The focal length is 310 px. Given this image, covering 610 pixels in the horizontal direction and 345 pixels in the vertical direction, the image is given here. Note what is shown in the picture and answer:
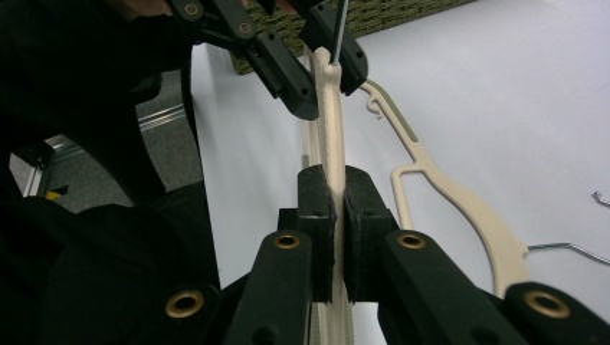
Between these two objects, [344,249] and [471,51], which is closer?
[344,249]

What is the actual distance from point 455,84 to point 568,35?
140mm

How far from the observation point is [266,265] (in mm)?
65

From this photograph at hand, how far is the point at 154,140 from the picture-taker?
1299 millimetres

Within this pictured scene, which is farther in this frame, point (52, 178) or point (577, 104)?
point (52, 178)

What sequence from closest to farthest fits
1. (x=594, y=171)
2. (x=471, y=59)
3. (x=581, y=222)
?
(x=581, y=222) → (x=594, y=171) → (x=471, y=59)

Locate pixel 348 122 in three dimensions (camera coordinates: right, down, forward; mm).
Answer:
(42, -47, 299)

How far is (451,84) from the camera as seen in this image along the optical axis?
309mm

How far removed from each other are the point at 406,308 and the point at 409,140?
0.231 metres

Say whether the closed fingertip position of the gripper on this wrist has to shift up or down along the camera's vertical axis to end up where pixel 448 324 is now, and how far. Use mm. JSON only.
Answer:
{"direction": "down", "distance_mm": 18}

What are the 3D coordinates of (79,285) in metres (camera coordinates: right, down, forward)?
(-0.176, 0.089, 0.243)

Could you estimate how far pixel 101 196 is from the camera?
1.299m

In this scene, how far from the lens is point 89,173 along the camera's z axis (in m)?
1.398

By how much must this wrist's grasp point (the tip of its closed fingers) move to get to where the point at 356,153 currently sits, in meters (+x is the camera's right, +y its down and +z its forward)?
(0.037, -0.023, 0.165)

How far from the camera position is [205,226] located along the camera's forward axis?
0.376 m

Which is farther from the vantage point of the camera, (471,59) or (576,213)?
(471,59)

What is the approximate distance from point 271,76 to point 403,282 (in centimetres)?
10.6

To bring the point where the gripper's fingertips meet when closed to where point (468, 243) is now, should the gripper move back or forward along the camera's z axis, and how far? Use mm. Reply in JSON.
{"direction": "forward", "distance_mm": 103}

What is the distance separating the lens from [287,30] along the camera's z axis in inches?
13.57

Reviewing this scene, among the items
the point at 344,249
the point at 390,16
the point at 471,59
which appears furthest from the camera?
the point at 390,16

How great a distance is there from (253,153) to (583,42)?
0.349 metres

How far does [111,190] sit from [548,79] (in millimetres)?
1467

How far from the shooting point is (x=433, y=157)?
0.857ft

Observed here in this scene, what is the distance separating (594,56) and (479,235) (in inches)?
9.34

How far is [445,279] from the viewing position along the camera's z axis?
0.197ft

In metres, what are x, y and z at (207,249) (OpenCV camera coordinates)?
(-0.110, 0.088, 0.355)

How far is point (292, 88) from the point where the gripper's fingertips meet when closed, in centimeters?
5.0
